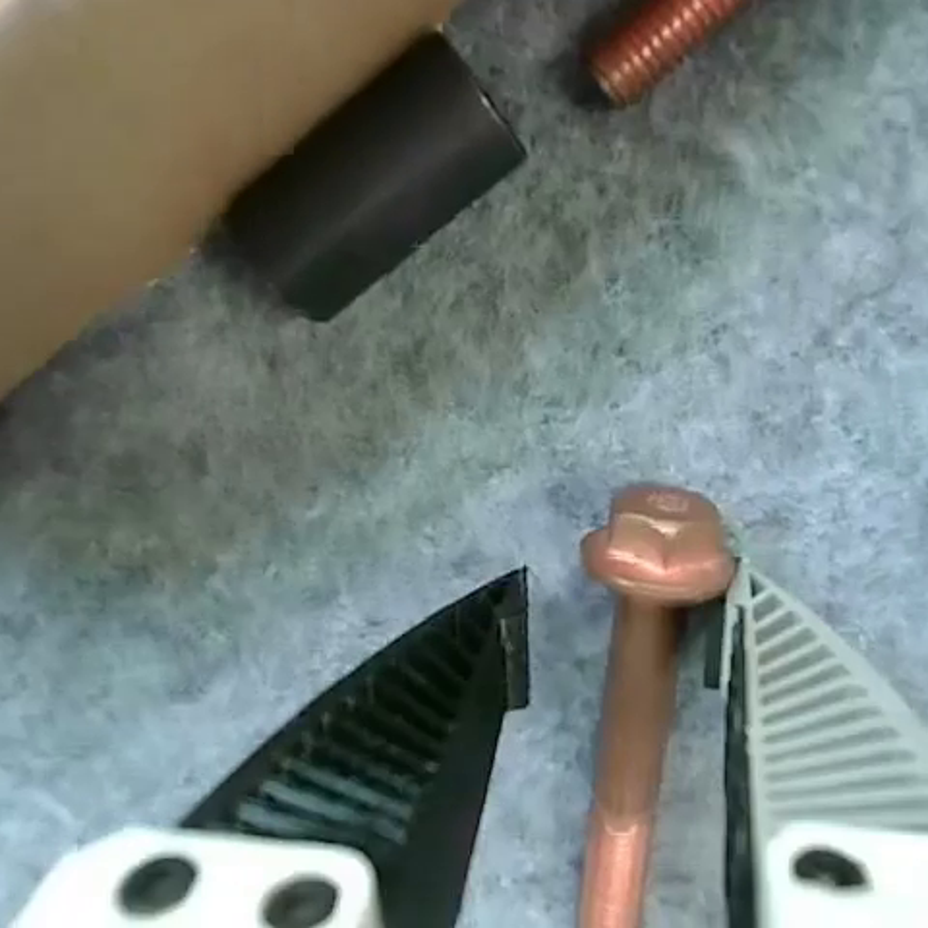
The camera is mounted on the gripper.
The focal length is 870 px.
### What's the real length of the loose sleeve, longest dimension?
3.4 cm.

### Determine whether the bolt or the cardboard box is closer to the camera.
The cardboard box.

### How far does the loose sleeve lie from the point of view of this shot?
10.0 cm.

